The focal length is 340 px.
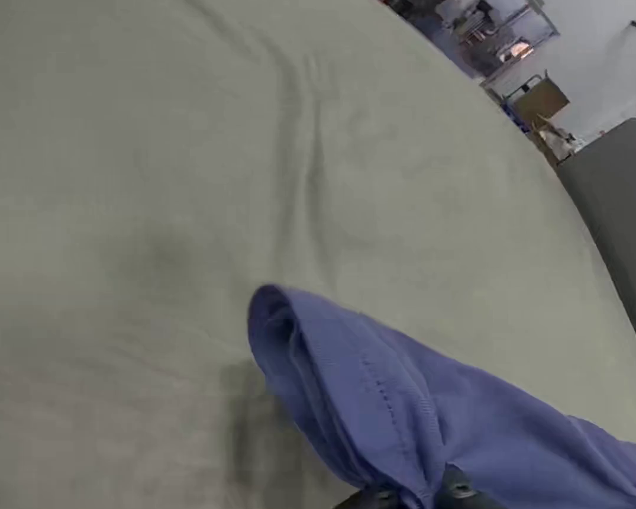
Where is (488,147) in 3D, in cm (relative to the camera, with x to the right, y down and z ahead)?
(31.1, -22.0, 57.6)

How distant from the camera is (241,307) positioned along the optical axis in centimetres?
14.4

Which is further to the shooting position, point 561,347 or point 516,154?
point 516,154

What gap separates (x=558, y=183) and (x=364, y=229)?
1314 mm

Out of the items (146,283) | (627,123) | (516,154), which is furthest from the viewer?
(627,123)

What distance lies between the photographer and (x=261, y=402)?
0.380 feet

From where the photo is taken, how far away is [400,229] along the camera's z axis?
242 mm

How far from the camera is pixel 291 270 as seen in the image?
6.82 inches

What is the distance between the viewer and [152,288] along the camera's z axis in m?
0.13

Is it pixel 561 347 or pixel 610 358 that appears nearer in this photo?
pixel 561 347

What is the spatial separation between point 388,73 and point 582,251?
0.67m

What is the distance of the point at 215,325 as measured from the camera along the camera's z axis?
137 mm

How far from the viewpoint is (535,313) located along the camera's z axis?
1.012 ft

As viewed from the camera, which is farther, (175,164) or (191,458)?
(175,164)

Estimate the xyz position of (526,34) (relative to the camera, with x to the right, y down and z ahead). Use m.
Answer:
(3.728, -4.819, 5.175)

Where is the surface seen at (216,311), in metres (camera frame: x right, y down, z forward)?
(-0.044, 0.023, 0.141)

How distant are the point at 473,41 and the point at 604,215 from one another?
6641 mm

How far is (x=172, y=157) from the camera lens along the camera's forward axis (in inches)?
6.88

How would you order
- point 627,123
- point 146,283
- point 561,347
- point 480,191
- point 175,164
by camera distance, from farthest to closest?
1. point 627,123
2. point 480,191
3. point 561,347
4. point 175,164
5. point 146,283

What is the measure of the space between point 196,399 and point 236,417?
17mm

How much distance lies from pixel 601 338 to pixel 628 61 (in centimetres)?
863.2

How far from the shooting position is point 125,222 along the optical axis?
0.456 ft

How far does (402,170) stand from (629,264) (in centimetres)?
108.9
